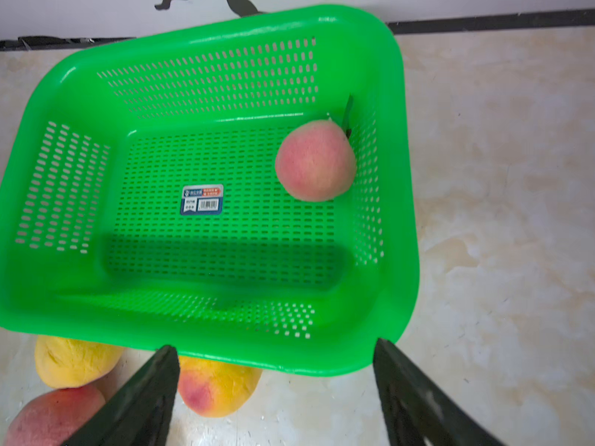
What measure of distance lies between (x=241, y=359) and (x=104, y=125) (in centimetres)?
32.5

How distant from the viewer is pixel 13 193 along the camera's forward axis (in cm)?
22.8

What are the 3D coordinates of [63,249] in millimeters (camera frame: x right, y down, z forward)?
(-269, 29, 264)

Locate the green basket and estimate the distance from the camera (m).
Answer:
[22,162], 0.234 m

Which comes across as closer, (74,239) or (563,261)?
(563,261)

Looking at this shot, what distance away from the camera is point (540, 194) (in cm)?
25.0

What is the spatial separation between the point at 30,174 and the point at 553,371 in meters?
0.514

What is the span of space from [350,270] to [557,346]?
0.170m

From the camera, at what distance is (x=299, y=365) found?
0.160 m

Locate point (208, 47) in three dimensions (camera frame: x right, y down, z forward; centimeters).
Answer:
(-8.7, -15.9, 23.2)

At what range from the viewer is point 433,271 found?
249 millimetres

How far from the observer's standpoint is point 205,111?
30.2 centimetres

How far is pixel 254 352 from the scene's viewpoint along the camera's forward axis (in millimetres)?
165

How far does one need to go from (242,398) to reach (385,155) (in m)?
0.209

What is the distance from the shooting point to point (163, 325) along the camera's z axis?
180 millimetres

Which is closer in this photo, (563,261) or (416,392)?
(416,392)

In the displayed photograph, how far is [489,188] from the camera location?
25.7 centimetres

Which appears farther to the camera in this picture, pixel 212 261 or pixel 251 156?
pixel 251 156
